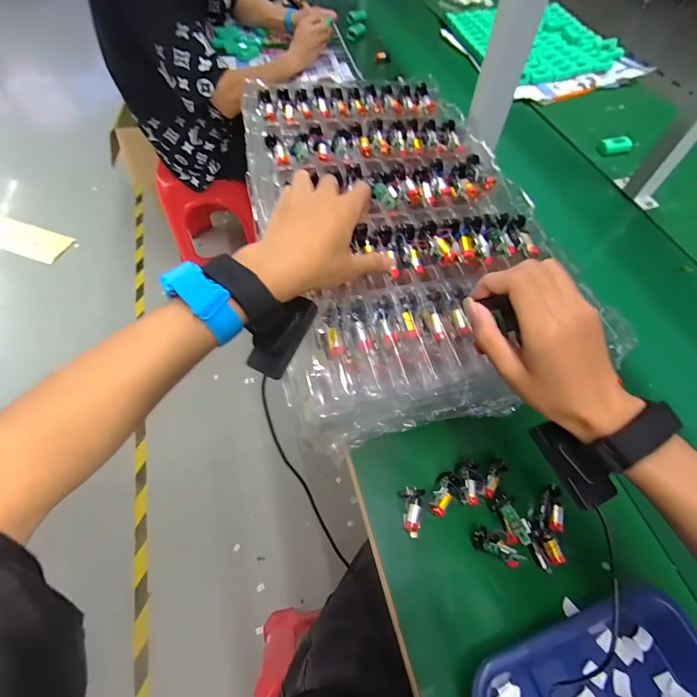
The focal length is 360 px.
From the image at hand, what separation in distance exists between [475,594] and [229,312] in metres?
0.410

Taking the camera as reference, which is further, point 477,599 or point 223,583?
point 223,583

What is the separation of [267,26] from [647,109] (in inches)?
45.58

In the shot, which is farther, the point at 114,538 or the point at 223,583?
the point at 114,538

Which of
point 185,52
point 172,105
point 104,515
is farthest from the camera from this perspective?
point 104,515

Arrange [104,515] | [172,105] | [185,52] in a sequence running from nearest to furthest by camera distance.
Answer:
[185,52] → [172,105] → [104,515]

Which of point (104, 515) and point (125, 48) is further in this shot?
point (104, 515)

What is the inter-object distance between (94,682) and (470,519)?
1.751m

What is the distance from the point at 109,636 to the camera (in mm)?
1437

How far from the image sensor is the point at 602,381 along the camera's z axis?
0.261m

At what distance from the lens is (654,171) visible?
28.39 inches

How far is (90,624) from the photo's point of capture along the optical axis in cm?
141.4

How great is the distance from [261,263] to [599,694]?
0.533 meters

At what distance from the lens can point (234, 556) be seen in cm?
104.0

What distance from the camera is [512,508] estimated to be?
43.7 centimetres

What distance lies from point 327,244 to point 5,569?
261 mm

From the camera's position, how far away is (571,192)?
846 mm

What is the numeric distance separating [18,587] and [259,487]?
40.23 inches

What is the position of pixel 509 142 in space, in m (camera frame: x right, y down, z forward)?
(0.394, -0.505, 0.887)

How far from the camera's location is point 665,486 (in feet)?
0.802

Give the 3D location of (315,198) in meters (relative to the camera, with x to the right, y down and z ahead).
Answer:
(-0.028, -0.129, 0.310)

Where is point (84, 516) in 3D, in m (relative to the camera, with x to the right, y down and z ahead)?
(-1.100, 0.701, 1.509)

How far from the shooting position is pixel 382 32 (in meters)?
1.297
